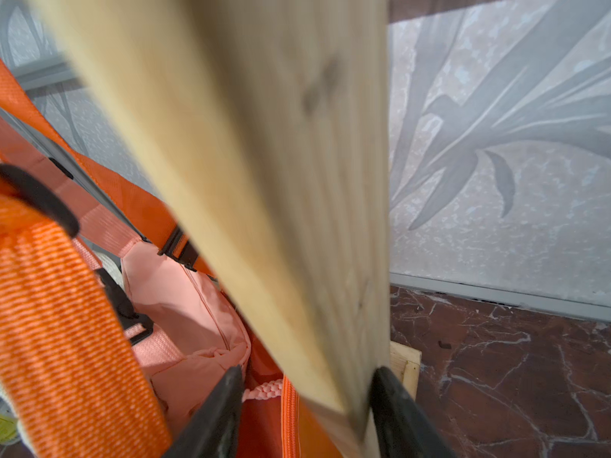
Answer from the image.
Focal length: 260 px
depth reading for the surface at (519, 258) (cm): 36.6
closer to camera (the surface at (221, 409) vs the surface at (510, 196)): surface at (221, 409)
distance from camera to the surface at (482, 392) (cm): 32.1
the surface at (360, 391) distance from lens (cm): 8.0
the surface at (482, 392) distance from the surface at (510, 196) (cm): 22.9
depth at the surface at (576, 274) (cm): 35.1
